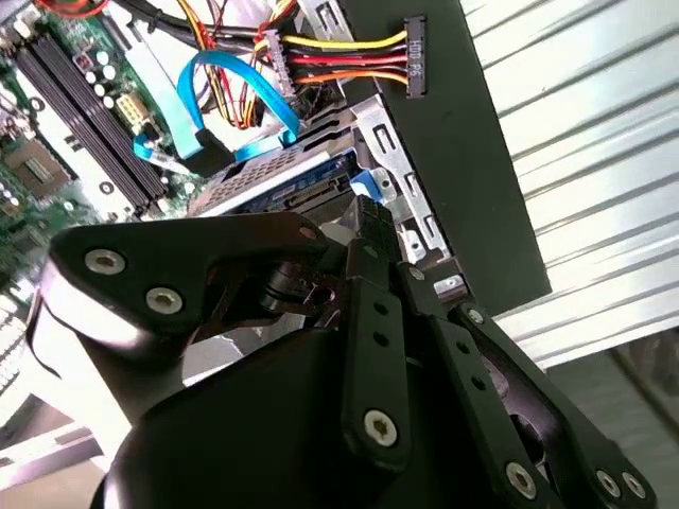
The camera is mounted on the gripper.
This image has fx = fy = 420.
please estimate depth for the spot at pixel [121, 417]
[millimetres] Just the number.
63
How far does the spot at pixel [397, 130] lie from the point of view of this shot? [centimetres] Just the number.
16.8
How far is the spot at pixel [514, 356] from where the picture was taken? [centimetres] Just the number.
10.9
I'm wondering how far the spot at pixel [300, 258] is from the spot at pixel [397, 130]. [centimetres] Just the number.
8.3
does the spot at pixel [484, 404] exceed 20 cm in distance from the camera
nope
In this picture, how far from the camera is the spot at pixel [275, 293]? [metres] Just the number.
0.110
